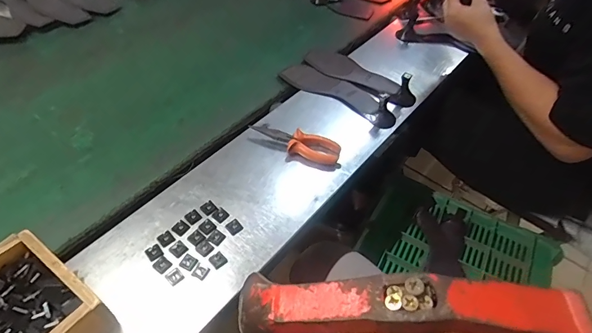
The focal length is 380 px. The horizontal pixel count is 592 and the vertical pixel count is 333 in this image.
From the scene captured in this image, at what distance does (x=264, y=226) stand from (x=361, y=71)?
41.0cm

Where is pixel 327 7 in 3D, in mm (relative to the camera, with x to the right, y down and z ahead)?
(82, -411, 994)

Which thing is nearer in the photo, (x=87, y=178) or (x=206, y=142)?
(x=87, y=178)

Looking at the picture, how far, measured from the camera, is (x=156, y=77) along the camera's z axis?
2.524ft

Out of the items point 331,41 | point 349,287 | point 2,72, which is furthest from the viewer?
point 331,41

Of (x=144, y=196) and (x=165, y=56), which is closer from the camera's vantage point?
(x=144, y=196)

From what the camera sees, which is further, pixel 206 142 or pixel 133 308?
pixel 206 142

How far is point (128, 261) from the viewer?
501 mm

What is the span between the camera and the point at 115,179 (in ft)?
1.984

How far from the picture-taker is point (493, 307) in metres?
0.161

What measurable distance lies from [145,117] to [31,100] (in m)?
0.237

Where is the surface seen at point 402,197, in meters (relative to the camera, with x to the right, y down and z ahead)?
(0.236, 0.068, 0.850)

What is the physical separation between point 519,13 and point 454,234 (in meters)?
0.467

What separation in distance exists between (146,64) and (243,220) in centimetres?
44.7

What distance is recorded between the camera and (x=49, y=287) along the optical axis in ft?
1.420

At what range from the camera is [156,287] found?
0.490 meters

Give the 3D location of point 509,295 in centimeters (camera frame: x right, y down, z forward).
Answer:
(9.2, 5.6, 16.6)

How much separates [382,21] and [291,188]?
54.8cm

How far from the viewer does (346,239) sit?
1203 mm

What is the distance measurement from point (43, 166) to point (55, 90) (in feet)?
0.686

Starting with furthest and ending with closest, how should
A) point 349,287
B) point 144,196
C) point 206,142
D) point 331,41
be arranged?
point 331,41
point 206,142
point 144,196
point 349,287

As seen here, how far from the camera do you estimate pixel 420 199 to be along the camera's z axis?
32.82 inches

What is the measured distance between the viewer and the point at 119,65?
804 millimetres
